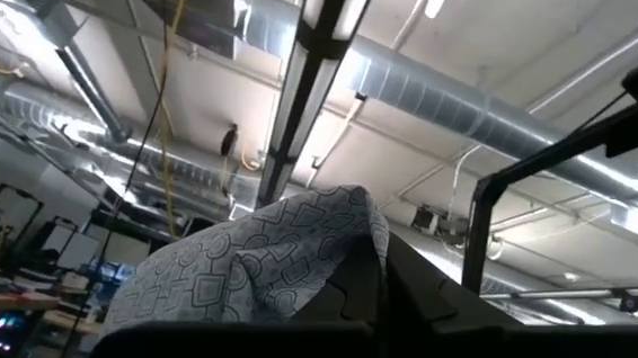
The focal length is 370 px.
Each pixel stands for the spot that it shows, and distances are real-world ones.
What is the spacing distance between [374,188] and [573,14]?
231.8cm

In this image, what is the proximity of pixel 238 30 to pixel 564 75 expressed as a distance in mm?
1600

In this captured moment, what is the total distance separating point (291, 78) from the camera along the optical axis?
1458 millimetres

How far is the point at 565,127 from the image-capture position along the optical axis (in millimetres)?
2040

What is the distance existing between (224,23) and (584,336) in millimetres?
1819

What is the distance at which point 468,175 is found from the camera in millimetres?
2885

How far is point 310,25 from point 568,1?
1.129m

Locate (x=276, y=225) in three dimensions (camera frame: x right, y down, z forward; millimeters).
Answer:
(-13, 15, 114)

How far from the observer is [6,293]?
6.997ft

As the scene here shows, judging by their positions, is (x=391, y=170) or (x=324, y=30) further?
(x=391, y=170)

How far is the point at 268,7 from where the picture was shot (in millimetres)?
1562

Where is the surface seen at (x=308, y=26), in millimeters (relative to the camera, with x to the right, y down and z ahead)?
(-33, -490, 1186)

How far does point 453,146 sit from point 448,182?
0.518m

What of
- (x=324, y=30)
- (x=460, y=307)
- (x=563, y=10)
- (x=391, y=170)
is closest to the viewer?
(x=460, y=307)

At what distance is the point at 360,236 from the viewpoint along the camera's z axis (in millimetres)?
100

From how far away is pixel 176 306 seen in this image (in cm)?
11.0

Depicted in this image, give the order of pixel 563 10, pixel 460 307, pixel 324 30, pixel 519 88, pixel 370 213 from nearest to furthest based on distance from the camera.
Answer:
pixel 460 307 → pixel 370 213 → pixel 324 30 → pixel 563 10 → pixel 519 88

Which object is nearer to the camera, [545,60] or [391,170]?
[545,60]

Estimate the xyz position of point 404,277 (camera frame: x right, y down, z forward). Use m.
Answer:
(0.017, 0.020, 0.073)

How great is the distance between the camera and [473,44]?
5.871 ft

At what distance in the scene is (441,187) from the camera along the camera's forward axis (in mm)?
3195

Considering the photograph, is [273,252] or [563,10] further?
[563,10]

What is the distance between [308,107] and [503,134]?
1028mm
